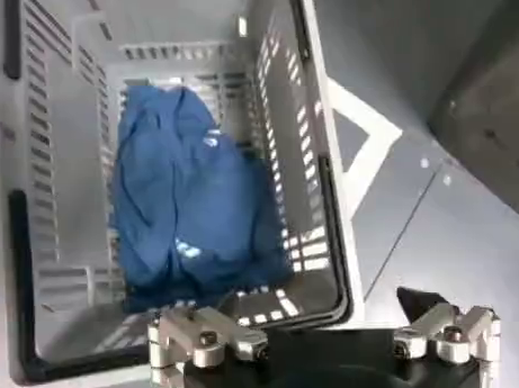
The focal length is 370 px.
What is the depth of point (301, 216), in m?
0.441
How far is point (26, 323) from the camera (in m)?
0.298
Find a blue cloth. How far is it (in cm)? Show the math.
Pixel: (197, 226)
Opposite edges: (114, 205), (267, 176)
Apparent span = √((267 - 114)² + (205 - 176)²) = 156 px
Physical span ≈ 21.4 cm
Depth = focal length × physical span / apparent span = 370 × 21.4 / 156 = 50.8 cm
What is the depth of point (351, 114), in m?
0.630
